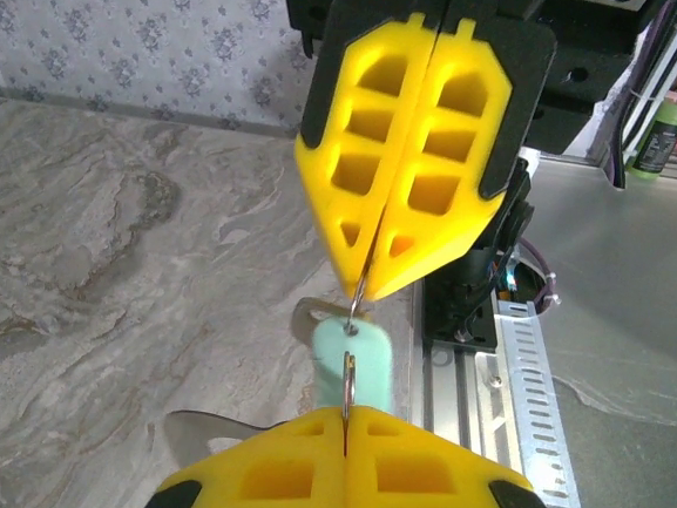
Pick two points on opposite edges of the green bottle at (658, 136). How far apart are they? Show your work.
Physical span ≈ 4.4 cm
Edges: (648, 131), (675, 146)
Apparent span = sqrt((675 - 648)^2 + (146 - 131)^2) = 31 px
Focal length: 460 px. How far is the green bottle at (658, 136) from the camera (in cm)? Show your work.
Distance = focal length * physical span / apparent span = 460 * 4.4 / 31 = 65.3 cm
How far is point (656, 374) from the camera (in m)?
0.43
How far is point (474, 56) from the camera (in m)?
0.10
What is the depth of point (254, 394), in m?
0.38
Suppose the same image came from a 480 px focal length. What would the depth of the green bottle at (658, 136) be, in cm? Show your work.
Distance = focal length * physical span / apparent span = 480 * 4.4 / 31 = 68.1 cm
